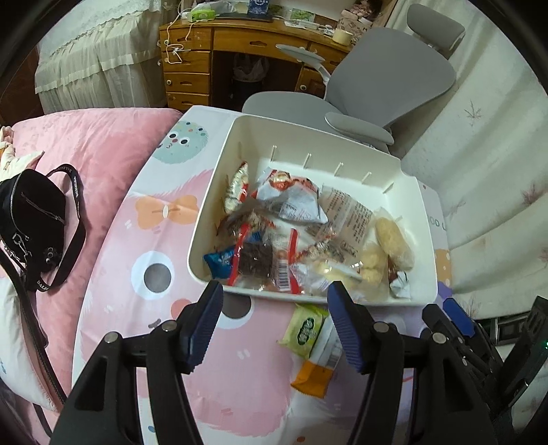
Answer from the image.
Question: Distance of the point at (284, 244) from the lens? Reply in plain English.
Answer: Along the camera's viewing axis, the point at (284, 244) is 10.9 inches out.

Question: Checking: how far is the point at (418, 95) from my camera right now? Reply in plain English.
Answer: The point at (418, 95) is at a depth of 16.3 inches.

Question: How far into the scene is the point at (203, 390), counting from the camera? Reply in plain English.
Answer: The distance from the camera to the point at (203, 390) is 8.0 inches.

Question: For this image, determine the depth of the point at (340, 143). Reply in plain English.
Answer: From the viewpoint of this photo, the point at (340, 143) is 11.9 inches away.

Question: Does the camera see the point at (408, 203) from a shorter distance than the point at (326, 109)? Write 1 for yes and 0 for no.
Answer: 1

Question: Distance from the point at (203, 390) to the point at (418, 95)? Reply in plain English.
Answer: The straight-line distance between the point at (418, 95) and the point at (203, 390) is 32.6 inches.

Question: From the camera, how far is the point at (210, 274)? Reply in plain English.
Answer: The point at (210, 274) lies at roughly 9.2 inches from the camera.

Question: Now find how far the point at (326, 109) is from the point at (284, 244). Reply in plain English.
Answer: The real-world distance between the point at (284, 244) and the point at (326, 109) is approximately 30.8 inches.

